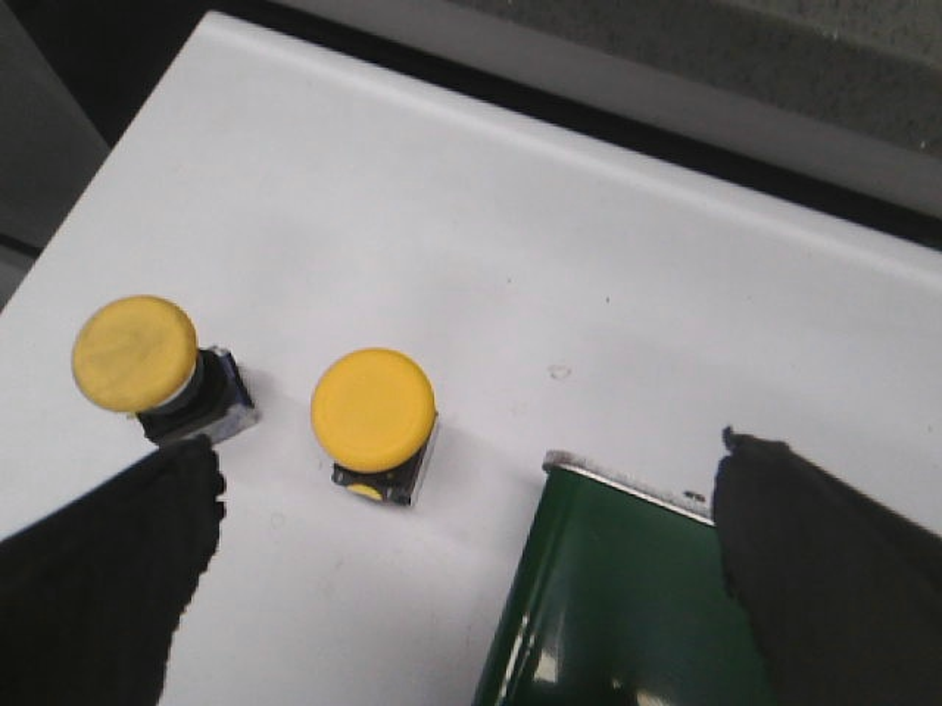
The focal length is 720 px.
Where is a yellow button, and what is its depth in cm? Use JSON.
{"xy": [374, 397], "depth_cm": 21.8}
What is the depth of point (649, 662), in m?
0.197
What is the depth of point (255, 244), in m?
0.322
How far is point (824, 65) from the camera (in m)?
0.255
